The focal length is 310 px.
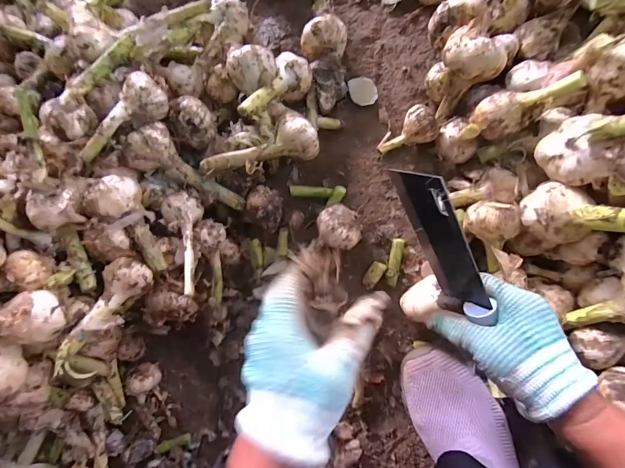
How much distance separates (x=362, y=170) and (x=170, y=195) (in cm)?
23.8

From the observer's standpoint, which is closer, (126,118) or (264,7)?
(126,118)

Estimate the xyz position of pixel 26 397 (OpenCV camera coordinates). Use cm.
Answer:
(-27.6, 15.8, 30.1)

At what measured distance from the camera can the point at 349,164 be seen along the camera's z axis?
1.363ft

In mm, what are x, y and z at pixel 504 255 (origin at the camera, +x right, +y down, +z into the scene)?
(201, 23, 325)

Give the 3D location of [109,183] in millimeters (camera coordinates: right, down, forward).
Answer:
(-204, -51, 312)

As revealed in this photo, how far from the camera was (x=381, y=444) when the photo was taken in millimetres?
390

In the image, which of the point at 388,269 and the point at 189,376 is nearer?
the point at 388,269

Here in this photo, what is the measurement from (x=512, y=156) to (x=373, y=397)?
0.33 meters

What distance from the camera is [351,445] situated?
15.42 inches

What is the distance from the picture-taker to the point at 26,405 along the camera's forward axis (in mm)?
305

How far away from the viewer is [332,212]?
364mm

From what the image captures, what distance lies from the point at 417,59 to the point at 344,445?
1.673ft

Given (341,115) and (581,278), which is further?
(341,115)

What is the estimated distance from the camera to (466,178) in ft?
1.25

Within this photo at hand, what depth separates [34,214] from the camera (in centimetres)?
29.5

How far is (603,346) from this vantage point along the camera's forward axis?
29.6 centimetres

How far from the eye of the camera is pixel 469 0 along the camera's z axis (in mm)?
338

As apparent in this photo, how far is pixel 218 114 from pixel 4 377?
334 millimetres

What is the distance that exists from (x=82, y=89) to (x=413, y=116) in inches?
14.15

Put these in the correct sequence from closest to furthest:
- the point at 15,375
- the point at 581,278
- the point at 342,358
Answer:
the point at 342,358, the point at 15,375, the point at 581,278

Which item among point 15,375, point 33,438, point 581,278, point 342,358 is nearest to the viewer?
point 342,358

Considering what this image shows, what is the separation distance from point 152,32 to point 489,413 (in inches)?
22.20
